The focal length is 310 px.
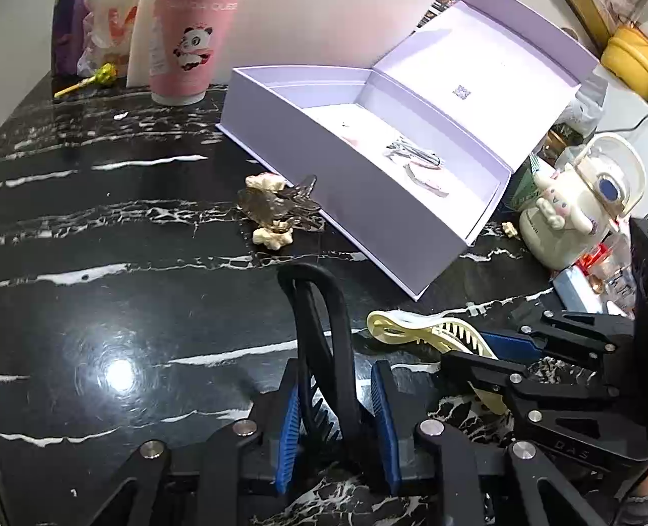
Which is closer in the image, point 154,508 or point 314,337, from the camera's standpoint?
point 154,508

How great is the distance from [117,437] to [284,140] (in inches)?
8.21

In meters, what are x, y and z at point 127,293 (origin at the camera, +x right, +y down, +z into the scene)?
(-0.102, 0.014, 0.137)

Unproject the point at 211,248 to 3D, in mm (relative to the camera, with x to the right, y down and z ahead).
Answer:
(-66, -9, 172)

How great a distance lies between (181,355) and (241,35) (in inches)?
12.76

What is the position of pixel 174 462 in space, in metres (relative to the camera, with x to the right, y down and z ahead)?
(-0.038, 0.048, 0.058)

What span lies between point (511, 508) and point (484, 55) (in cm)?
46.7

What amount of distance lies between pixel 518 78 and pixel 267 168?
353 millimetres

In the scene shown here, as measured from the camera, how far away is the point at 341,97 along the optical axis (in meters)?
0.351

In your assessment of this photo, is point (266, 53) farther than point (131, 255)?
Yes

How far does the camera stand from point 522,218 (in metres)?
0.333

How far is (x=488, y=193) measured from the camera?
0.332 metres

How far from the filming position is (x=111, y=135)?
0.661 ft

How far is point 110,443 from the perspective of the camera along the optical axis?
9.2 cm

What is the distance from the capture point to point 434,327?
0.547ft

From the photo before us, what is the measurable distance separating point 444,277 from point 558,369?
15.9cm

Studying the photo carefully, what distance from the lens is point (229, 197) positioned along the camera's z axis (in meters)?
0.202

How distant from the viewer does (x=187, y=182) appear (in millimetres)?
197

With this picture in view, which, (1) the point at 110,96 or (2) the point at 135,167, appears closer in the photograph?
(2) the point at 135,167

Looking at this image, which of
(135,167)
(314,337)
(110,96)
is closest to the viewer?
(314,337)

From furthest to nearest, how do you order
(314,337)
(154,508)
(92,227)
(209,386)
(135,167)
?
1. (135,167)
2. (92,227)
3. (209,386)
4. (314,337)
5. (154,508)

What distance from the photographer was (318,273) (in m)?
0.092

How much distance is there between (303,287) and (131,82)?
13.20 inches
